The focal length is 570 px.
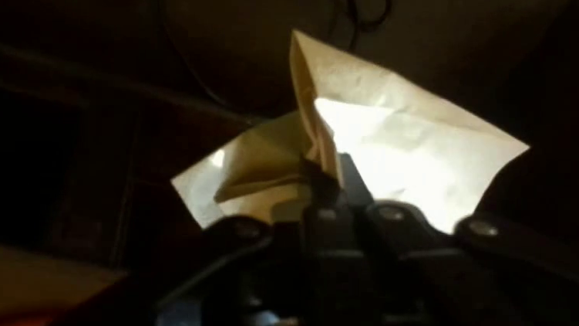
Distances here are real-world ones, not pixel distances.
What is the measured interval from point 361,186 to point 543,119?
46.8 centimetres

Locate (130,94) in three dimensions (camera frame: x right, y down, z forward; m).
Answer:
(-0.146, -0.063, 0.506)

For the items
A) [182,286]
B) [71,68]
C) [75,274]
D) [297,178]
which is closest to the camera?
[182,286]

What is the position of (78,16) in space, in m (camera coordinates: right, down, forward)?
(-0.186, -0.128, 0.474)

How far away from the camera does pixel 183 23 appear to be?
1.616 ft

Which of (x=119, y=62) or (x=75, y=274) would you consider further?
(x=119, y=62)

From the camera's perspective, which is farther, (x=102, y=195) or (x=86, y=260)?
(x=102, y=195)

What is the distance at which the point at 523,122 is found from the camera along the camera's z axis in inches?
22.79

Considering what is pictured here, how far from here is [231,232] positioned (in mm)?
120

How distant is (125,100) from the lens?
1.656 feet

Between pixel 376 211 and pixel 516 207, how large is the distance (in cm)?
47.2

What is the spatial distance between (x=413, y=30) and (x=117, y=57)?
0.906 feet

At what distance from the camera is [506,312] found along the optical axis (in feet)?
0.313

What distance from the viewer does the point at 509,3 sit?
54.0cm

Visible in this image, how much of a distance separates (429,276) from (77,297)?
0.242 meters

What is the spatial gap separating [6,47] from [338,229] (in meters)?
0.451

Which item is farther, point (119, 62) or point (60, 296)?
point (119, 62)

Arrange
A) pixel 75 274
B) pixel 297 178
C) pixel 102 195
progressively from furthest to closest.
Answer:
pixel 102 195
pixel 75 274
pixel 297 178

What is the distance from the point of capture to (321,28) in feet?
1.704

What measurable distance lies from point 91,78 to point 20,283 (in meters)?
0.256

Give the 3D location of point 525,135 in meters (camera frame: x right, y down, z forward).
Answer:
(0.225, -0.028, 0.572)

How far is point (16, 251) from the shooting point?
27.9cm

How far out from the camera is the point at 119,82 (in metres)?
0.502
